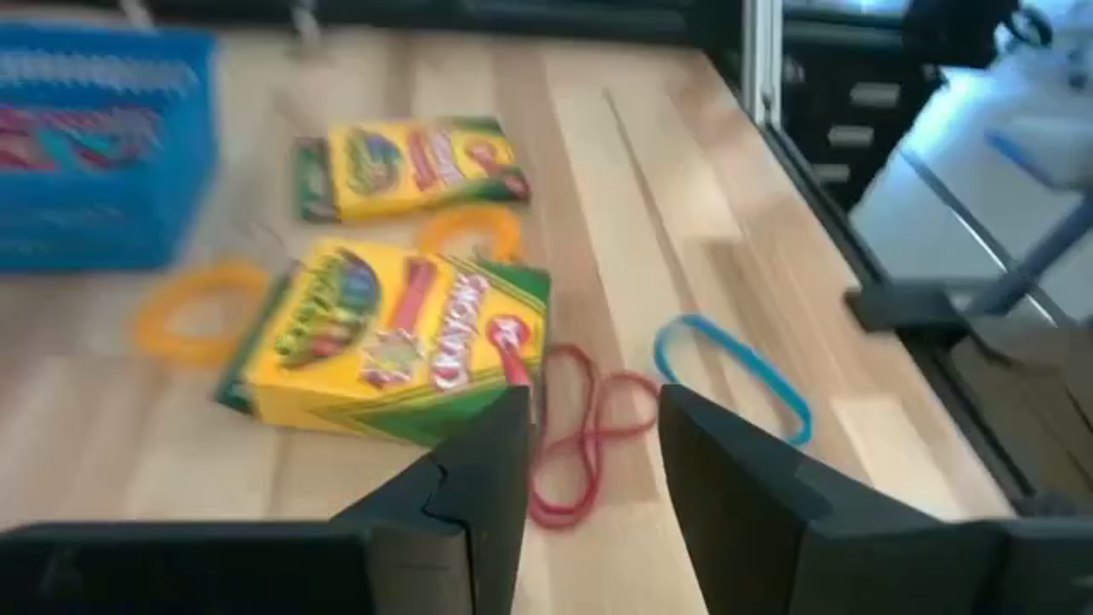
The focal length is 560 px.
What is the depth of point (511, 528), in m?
0.081
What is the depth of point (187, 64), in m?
0.260
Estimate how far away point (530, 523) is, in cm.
18.6
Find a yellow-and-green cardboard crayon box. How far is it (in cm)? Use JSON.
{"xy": [397, 335], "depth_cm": 19.6}
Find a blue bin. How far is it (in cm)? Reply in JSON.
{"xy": [89, 219], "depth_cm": 20.2}
